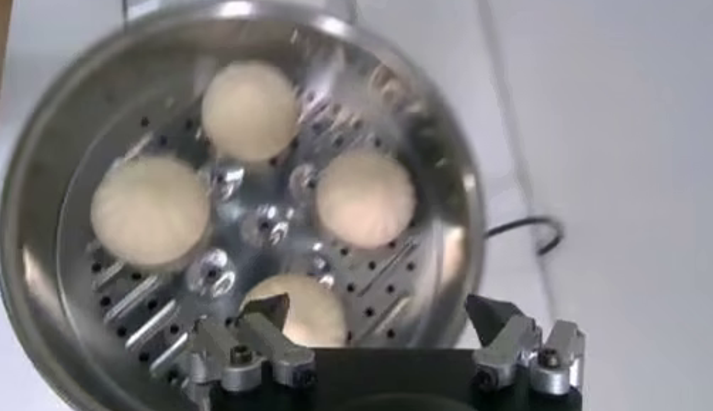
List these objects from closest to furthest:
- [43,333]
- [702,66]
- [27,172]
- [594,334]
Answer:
1. [43,333]
2. [27,172]
3. [594,334]
4. [702,66]

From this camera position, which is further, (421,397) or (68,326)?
(68,326)

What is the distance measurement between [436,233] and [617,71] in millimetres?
507

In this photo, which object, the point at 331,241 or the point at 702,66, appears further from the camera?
the point at 702,66

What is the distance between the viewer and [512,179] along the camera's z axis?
0.590 m

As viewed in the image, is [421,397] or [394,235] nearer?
[421,397]

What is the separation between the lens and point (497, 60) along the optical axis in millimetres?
642

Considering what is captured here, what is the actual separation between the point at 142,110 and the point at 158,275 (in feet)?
0.428

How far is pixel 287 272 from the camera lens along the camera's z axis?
1.132 ft

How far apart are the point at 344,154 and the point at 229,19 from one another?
12.8 cm

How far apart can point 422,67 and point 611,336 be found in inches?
15.90

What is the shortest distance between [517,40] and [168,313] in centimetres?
58.2

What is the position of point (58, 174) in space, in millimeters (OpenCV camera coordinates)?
(-203, -21, 315)

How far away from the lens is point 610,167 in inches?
24.57

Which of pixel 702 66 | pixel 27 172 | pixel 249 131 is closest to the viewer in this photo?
pixel 27 172

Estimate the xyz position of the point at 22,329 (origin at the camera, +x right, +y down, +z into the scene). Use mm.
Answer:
(-171, 63, 238)

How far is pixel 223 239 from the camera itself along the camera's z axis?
13.49 inches

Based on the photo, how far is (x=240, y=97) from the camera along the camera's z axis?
1.102 ft

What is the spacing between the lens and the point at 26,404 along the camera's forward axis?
411 millimetres

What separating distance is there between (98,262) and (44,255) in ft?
0.110

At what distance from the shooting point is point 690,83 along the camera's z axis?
0.707 m

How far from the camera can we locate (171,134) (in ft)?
1.182

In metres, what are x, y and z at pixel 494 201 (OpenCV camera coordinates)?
(0.171, -0.006, 0.575)
